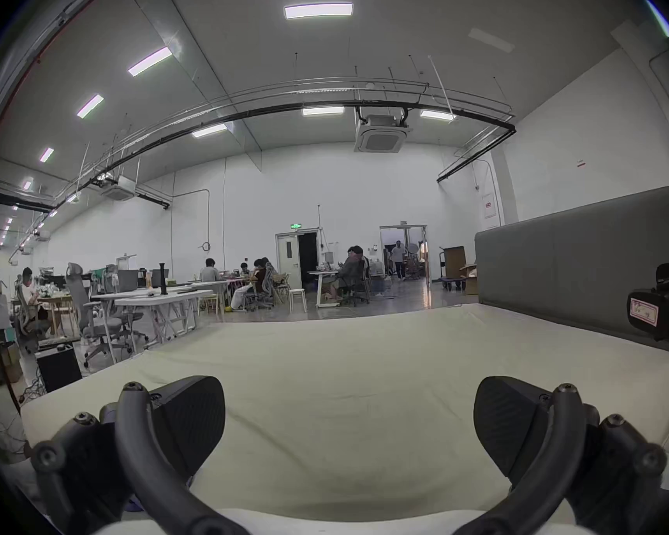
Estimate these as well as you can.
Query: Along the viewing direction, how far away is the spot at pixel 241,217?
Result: About 7.223 meters.
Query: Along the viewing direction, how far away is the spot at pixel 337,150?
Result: About 7.279 meters.
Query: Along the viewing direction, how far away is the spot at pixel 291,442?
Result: About 0.342 meters.
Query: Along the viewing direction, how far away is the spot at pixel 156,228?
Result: About 7.100 meters.
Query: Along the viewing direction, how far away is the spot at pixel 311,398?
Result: About 0.511 meters.
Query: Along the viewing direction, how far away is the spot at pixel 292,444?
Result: About 0.336 meters.
